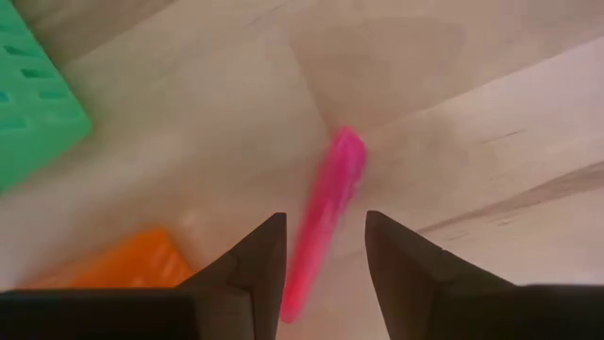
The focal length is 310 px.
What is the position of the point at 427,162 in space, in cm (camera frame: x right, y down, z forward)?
(4.8, -0.4, 11.5)

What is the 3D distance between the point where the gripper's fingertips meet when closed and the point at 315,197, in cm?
1.6

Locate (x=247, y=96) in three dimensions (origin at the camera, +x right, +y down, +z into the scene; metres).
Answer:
(-0.019, -0.027, 0.110)

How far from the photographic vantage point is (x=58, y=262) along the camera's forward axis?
0.138 meters

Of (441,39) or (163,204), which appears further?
(163,204)

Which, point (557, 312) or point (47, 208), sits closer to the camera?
point (557, 312)

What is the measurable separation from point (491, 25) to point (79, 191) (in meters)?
0.165

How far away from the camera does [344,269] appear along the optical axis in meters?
0.133

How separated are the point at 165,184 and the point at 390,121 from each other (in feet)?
0.297

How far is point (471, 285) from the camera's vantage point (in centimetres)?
5.9

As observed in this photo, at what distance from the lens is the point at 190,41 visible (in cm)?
10.5

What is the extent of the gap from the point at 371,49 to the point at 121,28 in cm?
8.6

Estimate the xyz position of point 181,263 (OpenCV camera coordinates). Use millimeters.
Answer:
(-49, 38, 128)

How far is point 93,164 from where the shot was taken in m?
0.122

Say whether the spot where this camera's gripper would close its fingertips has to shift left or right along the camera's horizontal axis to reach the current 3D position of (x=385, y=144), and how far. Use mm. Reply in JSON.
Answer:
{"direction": "right", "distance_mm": 21}

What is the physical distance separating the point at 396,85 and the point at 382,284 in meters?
0.066

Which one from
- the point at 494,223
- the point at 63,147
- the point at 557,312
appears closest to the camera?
the point at 557,312

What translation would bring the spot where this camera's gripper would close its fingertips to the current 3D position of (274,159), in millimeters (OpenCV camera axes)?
(-20, -24, 9)

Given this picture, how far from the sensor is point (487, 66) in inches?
4.06

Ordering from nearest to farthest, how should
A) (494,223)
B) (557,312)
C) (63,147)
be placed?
(557,312), (63,147), (494,223)

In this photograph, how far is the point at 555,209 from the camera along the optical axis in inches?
4.68

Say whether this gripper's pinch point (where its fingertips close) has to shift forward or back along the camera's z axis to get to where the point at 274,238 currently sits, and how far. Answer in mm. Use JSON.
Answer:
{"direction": "back", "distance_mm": 29}

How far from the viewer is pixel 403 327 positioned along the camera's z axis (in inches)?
3.06

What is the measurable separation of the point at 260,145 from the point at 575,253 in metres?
0.135

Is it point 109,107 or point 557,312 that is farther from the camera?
point 109,107

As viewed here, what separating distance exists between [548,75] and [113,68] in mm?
151

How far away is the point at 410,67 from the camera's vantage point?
10.5cm
